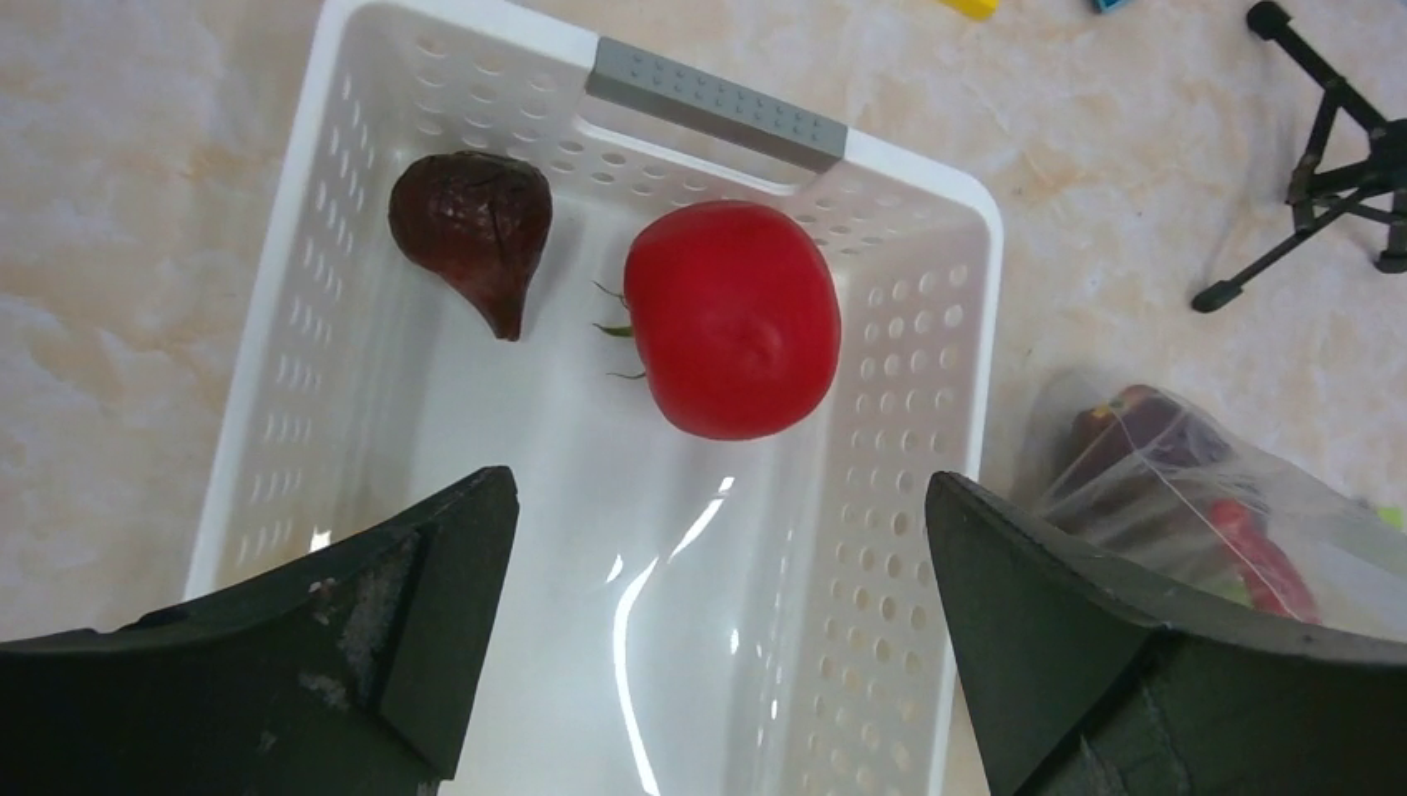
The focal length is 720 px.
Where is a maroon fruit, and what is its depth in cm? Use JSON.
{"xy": [473, 232], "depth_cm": 21.5}
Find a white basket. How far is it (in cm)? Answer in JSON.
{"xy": [896, 382], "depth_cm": 27.1}
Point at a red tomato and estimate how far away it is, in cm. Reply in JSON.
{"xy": [730, 315], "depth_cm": 21.5}
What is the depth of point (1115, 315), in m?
0.378
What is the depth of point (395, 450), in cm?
24.3
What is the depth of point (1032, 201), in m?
0.360
